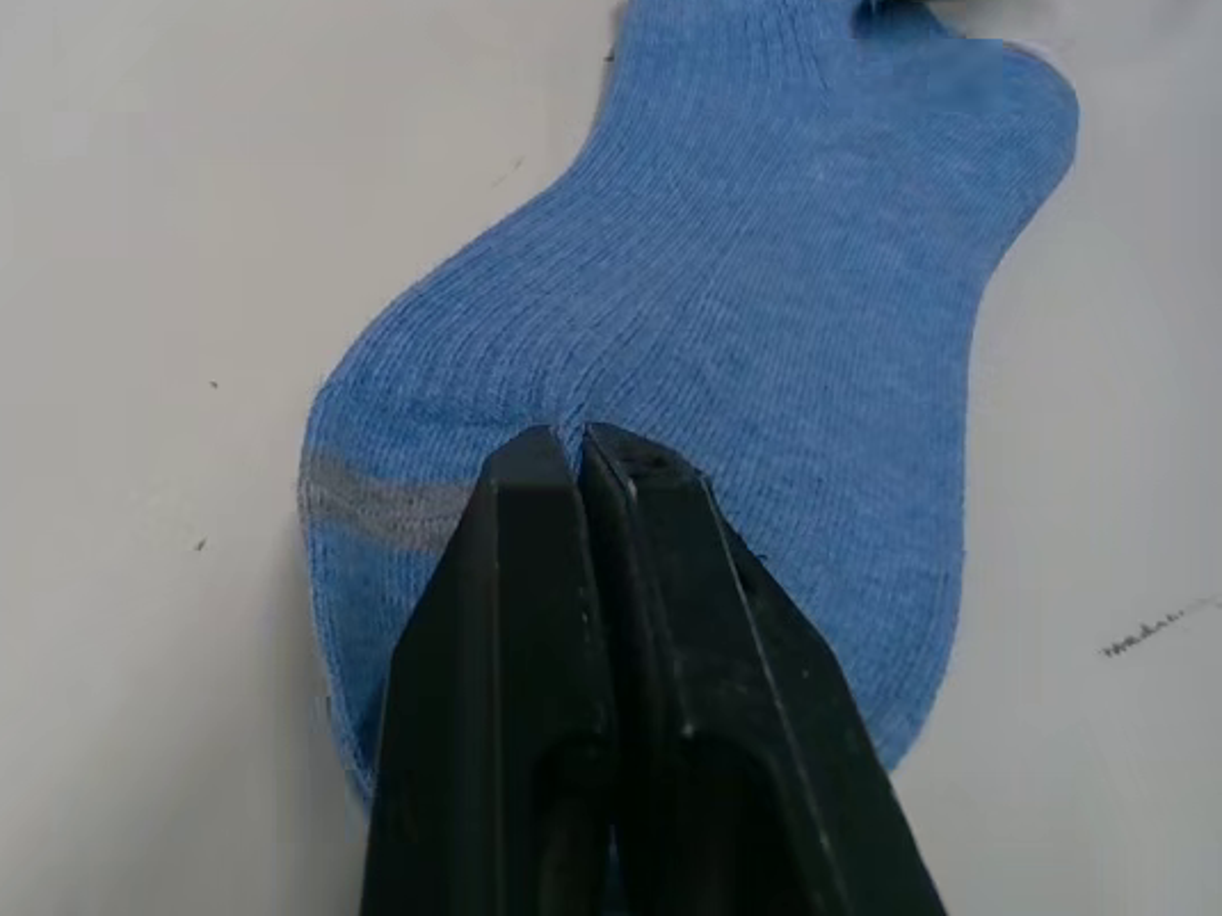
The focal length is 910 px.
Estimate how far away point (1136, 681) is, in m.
0.117
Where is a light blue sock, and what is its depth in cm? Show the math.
Pixel: (748, 282)
Edges: (407, 294), (961, 432)
Size in pixels = sqrt((961 - 407)^2 + (432 - 294)^2) = 571 px
Real size: about 8.1 cm
Distance = focal length * real size / size in pixels = 910 * 8.1 / 571 = 12.9 cm
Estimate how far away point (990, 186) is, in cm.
16.0
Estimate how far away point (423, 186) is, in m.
0.171
